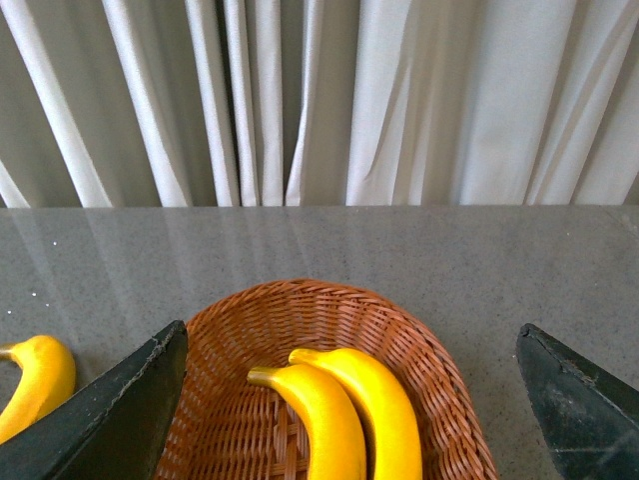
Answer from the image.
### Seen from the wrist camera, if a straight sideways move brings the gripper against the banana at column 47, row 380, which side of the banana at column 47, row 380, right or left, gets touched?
right

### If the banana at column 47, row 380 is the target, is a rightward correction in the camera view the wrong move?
yes

